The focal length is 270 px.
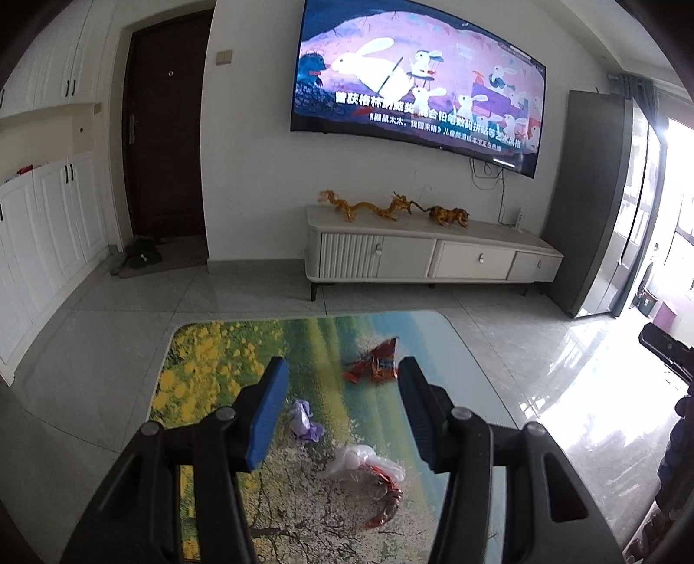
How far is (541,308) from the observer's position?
1.533m

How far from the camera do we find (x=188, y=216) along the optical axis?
1826 millimetres

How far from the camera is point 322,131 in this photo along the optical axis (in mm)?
1096

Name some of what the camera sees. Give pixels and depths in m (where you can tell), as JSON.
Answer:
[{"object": "large TV", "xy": [417, 83], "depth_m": 0.991}, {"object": "red snack wrapper", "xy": [375, 367], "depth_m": 0.399}, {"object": "low table", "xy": [226, 347], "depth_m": 0.441}, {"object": "purple crumpled wrapper", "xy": [306, 419], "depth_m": 0.321}, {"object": "dark cabinet", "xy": [594, 200]}, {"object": "white TV cabinet", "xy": [430, 256], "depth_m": 1.325}]

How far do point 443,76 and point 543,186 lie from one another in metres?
1.163

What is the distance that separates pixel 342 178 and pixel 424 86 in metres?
0.677

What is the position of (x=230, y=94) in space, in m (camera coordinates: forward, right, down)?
(0.969, -0.562, -0.982)

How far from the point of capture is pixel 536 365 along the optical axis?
1.078m

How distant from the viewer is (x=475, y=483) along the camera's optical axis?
4.8 centimetres

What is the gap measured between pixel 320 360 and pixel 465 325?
1.107m

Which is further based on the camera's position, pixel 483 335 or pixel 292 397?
pixel 483 335

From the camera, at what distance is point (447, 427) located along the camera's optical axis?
7.3 cm

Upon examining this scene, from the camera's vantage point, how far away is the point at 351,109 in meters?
1.051

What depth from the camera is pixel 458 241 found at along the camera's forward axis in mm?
1298

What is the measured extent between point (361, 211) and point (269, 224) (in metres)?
0.501

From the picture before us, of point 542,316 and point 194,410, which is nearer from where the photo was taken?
point 194,410

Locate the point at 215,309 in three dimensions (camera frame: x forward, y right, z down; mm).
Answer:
(1230, -645, 90)

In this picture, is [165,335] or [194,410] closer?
[194,410]
